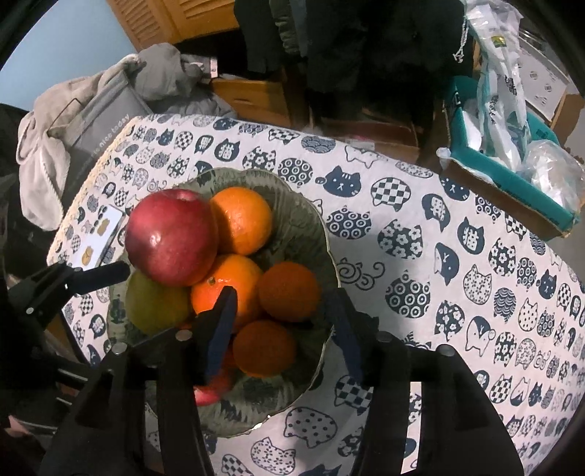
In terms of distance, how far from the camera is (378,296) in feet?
0.524

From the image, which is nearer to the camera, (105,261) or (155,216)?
(155,216)

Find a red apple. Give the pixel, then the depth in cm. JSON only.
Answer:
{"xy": [171, 238], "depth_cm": 12.2}

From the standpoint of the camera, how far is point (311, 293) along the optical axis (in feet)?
0.478

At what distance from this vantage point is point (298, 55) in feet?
1.185

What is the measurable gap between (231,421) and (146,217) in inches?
7.30

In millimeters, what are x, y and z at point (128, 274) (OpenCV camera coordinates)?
(-133, 32, 160)

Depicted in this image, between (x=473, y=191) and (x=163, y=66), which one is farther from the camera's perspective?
(x=163, y=66)

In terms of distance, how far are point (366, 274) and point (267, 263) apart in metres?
0.093

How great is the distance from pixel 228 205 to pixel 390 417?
17.2 centimetres

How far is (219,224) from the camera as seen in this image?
0.176 meters

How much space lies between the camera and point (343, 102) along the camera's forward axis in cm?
55.8

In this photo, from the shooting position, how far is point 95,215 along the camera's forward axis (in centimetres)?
31.2

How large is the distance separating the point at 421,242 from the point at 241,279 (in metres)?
0.149

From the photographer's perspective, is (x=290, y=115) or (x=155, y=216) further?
(x=290, y=115)

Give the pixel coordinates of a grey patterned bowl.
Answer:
(310, 234)

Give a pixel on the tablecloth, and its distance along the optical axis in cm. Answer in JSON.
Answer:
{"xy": [439, 275], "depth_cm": 15.9}

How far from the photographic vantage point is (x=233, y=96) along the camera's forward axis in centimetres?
70.0

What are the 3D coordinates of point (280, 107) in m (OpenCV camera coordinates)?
(-0.007, -0.416, 0.644)

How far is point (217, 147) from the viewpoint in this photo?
0.899 ft

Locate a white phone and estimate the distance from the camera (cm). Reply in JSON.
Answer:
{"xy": [99, 234], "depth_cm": 28.1}
